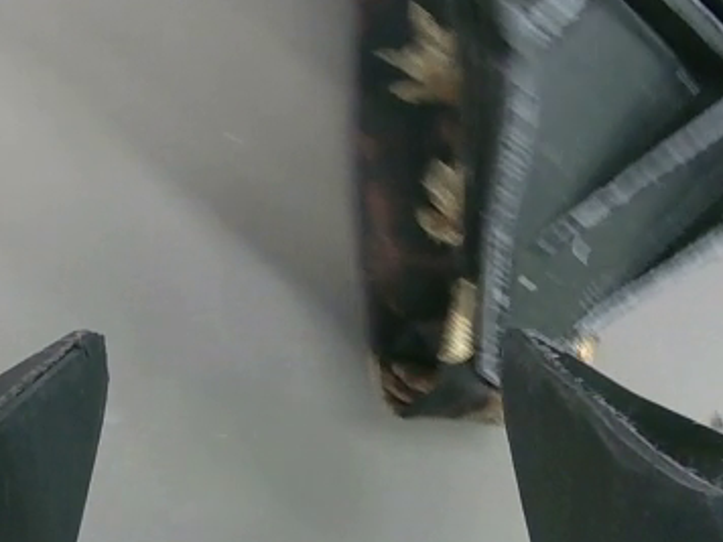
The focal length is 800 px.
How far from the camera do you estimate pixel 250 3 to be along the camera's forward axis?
0.240 metres

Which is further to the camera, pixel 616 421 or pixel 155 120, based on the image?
pixel 155 120

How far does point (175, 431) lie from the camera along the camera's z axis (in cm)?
21.3

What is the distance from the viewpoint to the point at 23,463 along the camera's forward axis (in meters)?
0.104

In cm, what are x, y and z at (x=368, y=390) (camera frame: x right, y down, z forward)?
(0.2, 3.3, 22.1)

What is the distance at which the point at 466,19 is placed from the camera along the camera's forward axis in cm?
15.7

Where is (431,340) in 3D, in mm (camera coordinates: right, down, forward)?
(18, 18, 215)

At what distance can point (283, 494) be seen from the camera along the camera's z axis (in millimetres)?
213

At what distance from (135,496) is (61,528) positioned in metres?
0.090

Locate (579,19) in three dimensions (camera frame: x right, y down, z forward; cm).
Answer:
(3.8, -4.4, 14.1)

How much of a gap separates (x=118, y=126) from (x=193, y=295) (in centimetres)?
5.5

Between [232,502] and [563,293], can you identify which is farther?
[232,502]

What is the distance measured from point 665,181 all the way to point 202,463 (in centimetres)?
13.4

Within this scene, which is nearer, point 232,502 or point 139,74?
point 232,502

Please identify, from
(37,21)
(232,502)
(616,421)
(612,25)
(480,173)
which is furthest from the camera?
(37,21)

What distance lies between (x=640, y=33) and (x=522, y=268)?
0.166ft

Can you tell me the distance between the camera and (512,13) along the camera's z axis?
0.434 feet

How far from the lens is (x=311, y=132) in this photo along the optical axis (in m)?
0.234

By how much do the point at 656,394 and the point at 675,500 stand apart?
0.156 m

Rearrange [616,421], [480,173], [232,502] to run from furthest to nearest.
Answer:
1. [232,502]
2. [480,173]
3. [616,421]

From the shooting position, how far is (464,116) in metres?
0.168

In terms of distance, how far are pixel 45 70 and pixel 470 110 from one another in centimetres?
13.6

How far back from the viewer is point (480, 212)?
0.165 m
